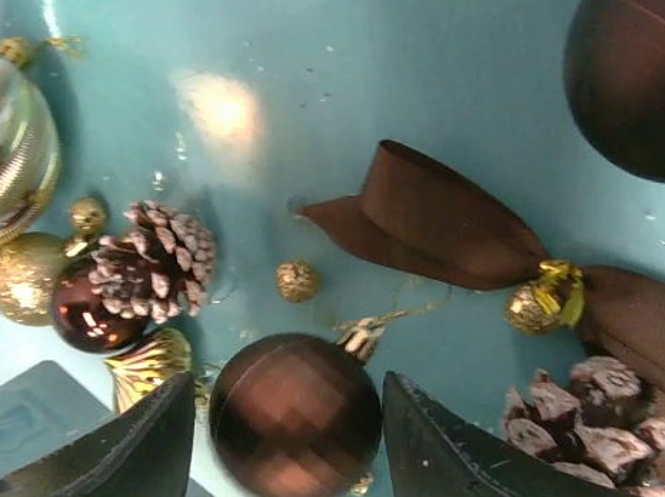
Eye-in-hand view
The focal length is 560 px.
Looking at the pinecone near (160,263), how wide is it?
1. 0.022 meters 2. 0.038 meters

2

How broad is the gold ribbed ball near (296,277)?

0.014 meters

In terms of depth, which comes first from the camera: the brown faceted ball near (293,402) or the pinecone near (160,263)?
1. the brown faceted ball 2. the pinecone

1

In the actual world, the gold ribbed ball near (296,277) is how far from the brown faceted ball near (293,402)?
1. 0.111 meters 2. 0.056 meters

2

